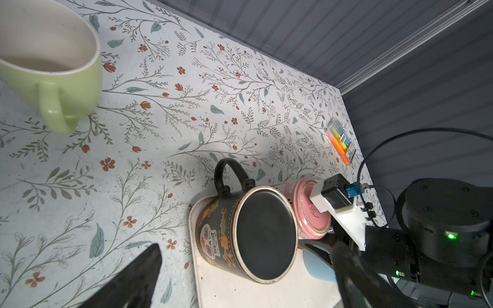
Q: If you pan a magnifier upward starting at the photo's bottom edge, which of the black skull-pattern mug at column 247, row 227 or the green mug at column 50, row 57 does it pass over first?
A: the black skull-pattern mug
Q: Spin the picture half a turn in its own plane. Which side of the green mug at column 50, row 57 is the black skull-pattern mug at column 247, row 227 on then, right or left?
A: left
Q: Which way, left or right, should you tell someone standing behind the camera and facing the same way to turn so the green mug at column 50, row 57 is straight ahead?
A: left
